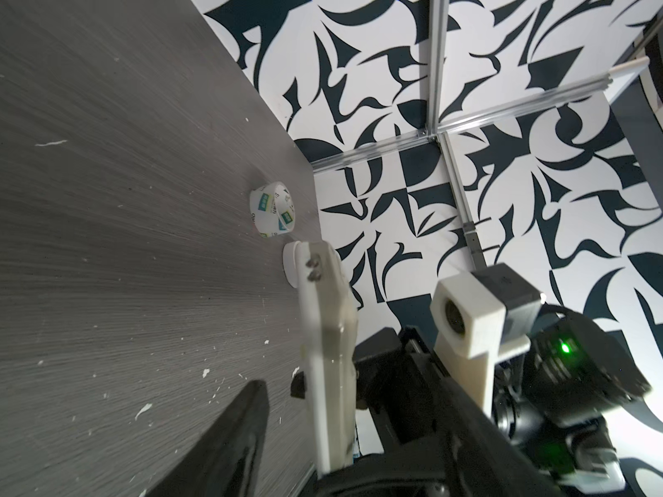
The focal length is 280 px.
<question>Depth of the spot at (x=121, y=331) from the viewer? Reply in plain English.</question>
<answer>The camera is separated from the spot at (x=121, y=331) by 24.8 centimetres.</answer>
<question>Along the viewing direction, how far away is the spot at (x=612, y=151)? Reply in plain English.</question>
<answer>The camera sees the spot at (x=612, y=151) at a depth of 73.2 centimetres.</answer>
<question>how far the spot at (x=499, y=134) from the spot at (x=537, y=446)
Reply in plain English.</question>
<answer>The real-world distance between the spot at (x=499, y=134) and the spot at (x=537, y=446) is approximately 86.1 centimetres.</answer>
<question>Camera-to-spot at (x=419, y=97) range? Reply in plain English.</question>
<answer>The range from the camera to the spot at (x=419, y=97) is 75.5 centimetres.</answer>
